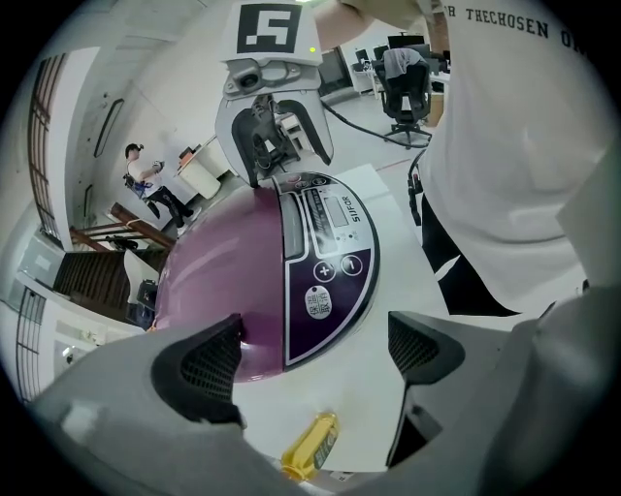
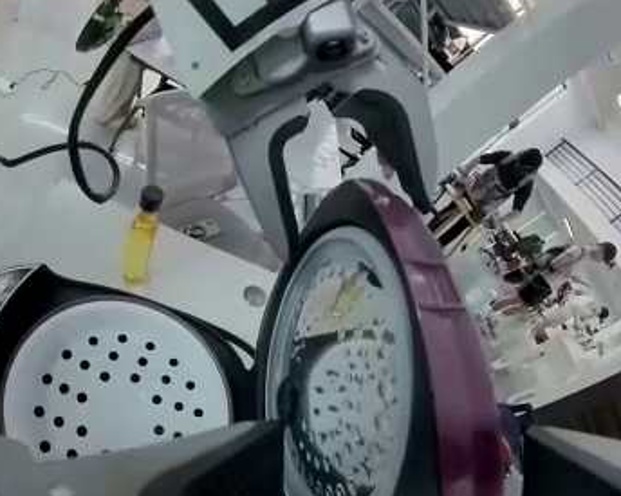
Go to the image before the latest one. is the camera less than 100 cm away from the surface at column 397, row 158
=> Nope.
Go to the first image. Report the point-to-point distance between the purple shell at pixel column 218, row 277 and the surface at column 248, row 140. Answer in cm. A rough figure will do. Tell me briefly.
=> About 16 cm.
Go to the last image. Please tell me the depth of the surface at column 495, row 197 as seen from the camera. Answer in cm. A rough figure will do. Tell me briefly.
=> I'd say 186 cm.
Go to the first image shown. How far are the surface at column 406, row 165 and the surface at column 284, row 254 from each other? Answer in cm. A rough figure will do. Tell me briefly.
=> ~184 cm
